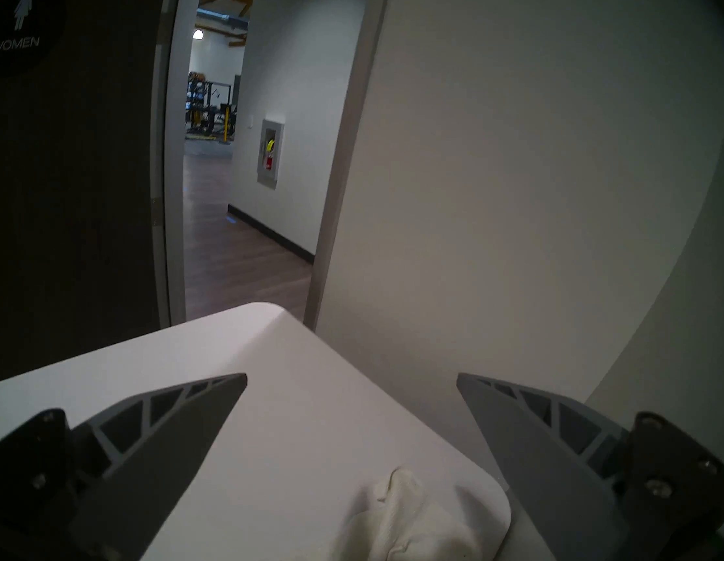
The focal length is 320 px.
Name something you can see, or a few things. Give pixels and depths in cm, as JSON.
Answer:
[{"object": "cloth", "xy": [387, 554], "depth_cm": 23.6}, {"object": "dark door", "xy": [48, 193], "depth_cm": 77.2}]

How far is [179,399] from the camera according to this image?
7.8 centimetres

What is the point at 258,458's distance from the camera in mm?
301

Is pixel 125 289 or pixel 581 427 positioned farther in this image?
pixel 125 289

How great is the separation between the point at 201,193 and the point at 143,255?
343.2cm

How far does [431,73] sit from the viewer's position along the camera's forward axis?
1.252 feet

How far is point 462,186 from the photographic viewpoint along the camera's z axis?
38.9 cm

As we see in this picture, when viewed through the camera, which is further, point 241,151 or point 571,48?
point 241,151

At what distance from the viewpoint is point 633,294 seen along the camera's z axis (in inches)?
11.46

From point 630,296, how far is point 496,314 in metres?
0.148

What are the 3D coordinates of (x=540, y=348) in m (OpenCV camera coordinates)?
(0.214, 0.080, 0.365)

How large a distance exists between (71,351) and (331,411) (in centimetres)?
124.0

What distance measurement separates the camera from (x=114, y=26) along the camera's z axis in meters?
0.712

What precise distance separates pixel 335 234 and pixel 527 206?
1.009ft

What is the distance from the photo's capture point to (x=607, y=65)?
25.7cm

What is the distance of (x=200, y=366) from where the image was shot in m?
0.383

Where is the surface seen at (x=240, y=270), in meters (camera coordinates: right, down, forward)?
(-1.018, -0.089, 2.616)

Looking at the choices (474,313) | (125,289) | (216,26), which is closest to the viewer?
(474,313)
